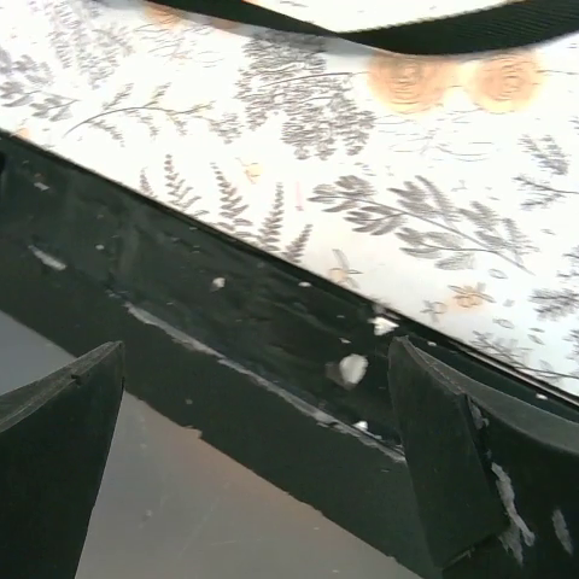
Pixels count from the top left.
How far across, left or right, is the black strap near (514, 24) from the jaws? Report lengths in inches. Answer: 4.4 in to the right.
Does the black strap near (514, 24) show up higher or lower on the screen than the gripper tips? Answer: Higher.
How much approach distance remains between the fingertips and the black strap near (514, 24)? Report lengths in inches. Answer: About 5.5 in.
